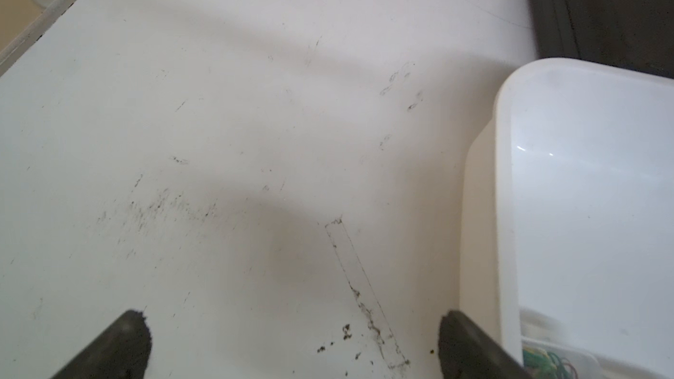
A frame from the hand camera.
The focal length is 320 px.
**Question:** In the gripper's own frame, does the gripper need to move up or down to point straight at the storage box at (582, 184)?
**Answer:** Down.

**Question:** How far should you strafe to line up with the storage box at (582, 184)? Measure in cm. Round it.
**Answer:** 20 centimetres to the right.

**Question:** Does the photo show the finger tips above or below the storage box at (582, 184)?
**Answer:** Below.

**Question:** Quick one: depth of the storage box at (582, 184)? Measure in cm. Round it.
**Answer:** 23 centimetres.

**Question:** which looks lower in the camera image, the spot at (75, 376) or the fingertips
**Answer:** The spot at (75, 376).

